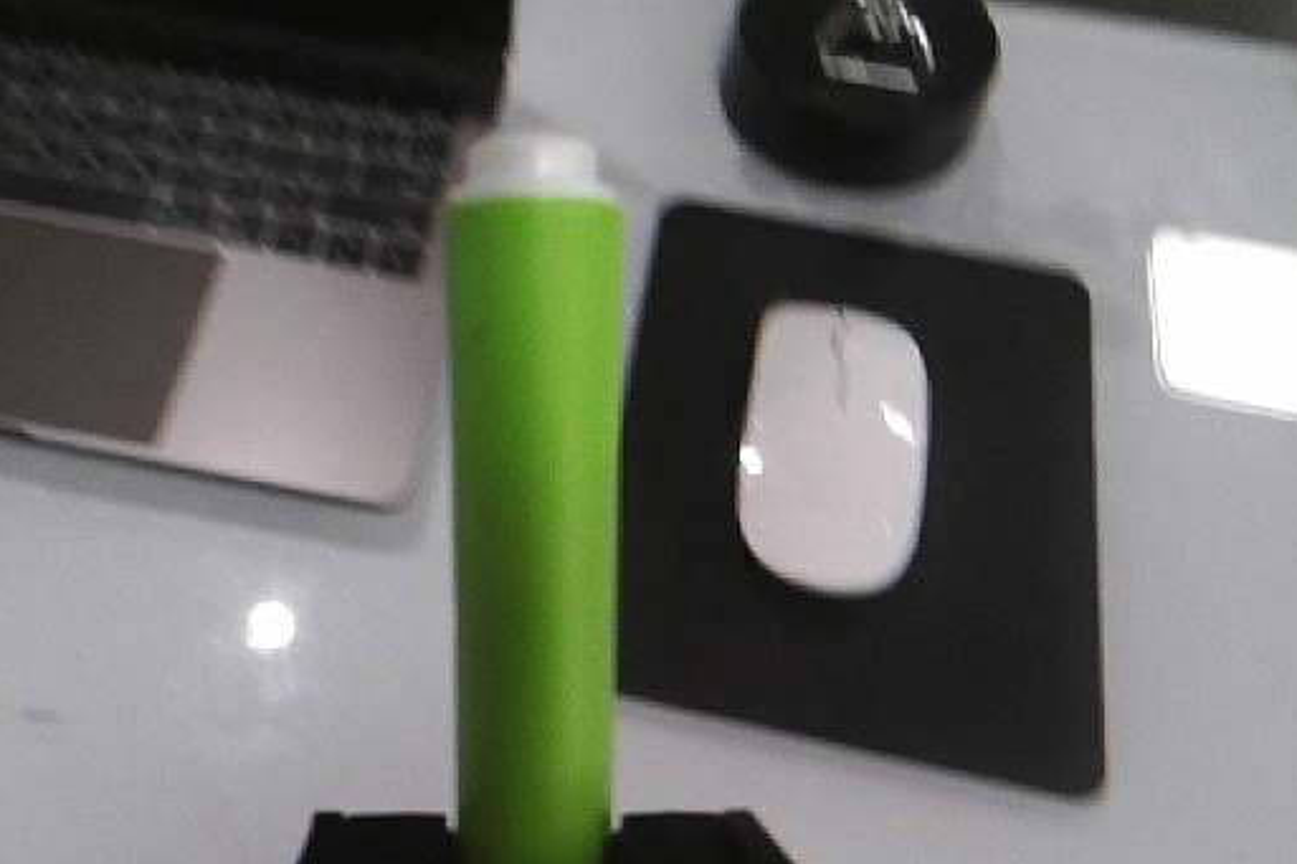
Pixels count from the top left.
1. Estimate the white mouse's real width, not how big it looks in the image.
~60 millimetres
